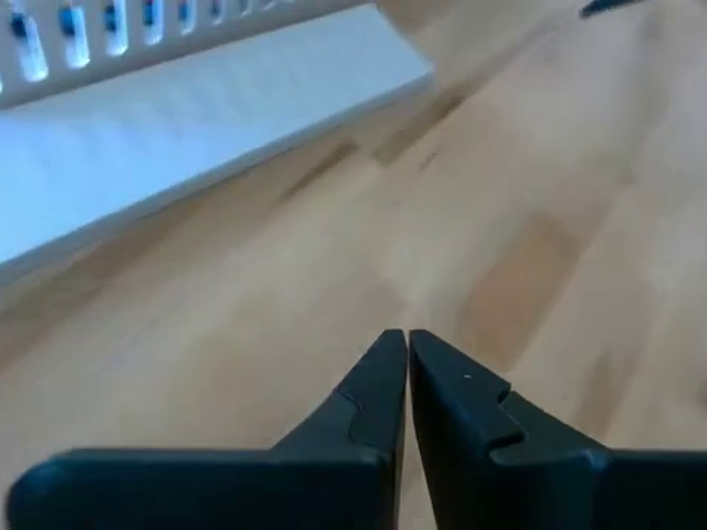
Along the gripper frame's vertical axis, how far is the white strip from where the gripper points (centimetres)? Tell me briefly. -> Looks like 2.9 cm up.
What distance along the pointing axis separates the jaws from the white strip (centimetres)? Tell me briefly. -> Roughly 5.4 cm.
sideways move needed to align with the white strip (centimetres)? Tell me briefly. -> Best guess: 12.1 cm left.
